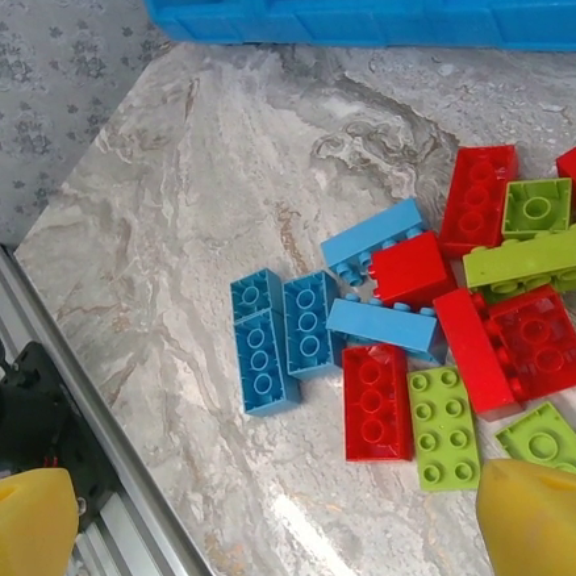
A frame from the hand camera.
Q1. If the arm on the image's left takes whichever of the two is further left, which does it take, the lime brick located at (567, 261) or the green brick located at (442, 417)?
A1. the green brick

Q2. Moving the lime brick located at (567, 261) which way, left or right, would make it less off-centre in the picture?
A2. left

